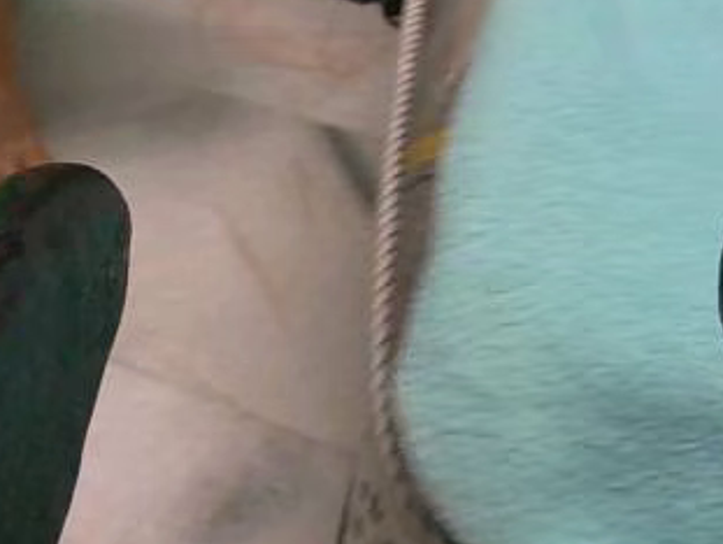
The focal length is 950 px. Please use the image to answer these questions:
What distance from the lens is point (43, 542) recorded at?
84 mm

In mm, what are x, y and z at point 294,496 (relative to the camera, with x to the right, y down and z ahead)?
(-44, 147, 651)

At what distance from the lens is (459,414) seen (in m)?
0.196

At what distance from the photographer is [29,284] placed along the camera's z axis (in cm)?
7.5

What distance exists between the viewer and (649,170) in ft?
0.742

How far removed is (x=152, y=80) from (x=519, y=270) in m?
0.777

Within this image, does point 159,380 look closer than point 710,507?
No

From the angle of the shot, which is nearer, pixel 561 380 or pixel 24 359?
pixel 24 359

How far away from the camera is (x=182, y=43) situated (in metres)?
0.961

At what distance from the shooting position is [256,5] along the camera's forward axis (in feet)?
3.319

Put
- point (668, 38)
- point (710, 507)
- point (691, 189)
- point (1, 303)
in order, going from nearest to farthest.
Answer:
point (1, 303) → point (710, 507) → point (691, 189) → point (668, 38)

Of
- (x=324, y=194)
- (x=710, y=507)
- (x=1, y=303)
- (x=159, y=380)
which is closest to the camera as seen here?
(x=1, y=303)

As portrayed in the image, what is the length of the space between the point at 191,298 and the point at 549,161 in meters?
0.562

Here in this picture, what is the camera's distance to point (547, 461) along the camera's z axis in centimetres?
19.3

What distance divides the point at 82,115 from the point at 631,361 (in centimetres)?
78.2

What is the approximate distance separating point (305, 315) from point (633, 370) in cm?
56.1

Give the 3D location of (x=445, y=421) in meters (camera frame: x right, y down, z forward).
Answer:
(0.017, 0.030, 0.196)

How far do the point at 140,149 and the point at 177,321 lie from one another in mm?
201

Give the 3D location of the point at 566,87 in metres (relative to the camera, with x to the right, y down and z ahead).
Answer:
(0.053, -0.048, 0.242)

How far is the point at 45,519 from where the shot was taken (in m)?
0.084

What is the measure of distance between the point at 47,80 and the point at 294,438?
0.464m

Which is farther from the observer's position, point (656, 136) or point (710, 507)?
point (656, 136)

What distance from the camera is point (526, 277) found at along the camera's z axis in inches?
8.01
